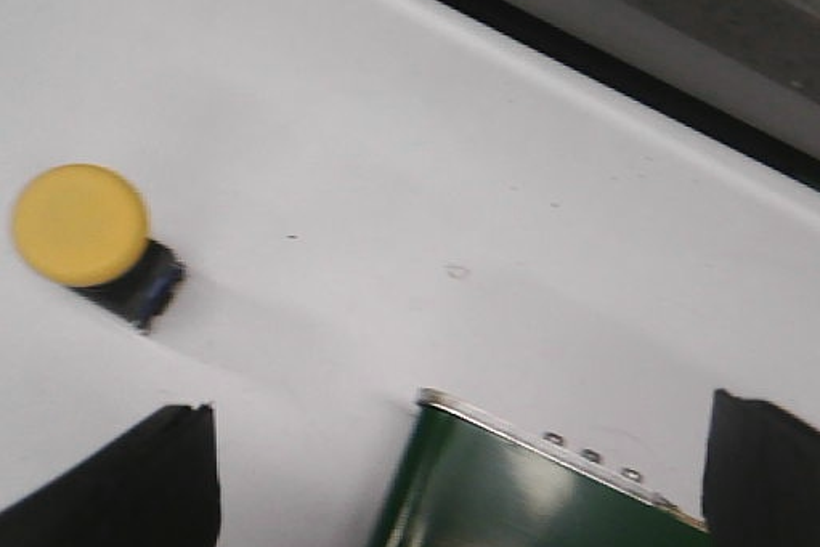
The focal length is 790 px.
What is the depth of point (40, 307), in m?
0.298
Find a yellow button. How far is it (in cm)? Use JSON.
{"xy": [81, 218], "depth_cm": 23.9}
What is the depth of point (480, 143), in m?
0.353
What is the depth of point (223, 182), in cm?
32.4
